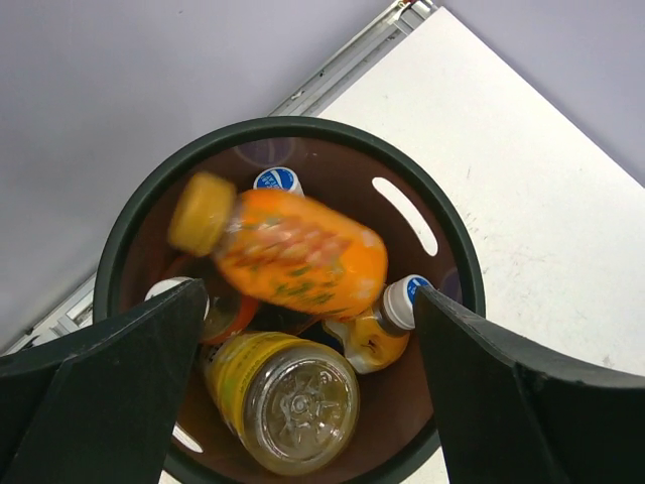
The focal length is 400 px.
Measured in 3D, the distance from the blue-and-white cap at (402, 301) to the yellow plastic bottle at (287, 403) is 8.7 centimeters.
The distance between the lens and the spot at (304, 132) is 21.6 centimeters.
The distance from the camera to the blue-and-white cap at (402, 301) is 23.1 centimeters.
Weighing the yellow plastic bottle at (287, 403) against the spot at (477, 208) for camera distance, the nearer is the yellow plastic bottle at (287, 403).
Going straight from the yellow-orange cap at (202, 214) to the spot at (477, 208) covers 40.6 centimeters.
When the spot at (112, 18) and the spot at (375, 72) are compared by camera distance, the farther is the spot at (375, 72).
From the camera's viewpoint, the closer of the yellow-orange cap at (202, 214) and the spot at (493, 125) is the yellow-orange cap at (202, 214).
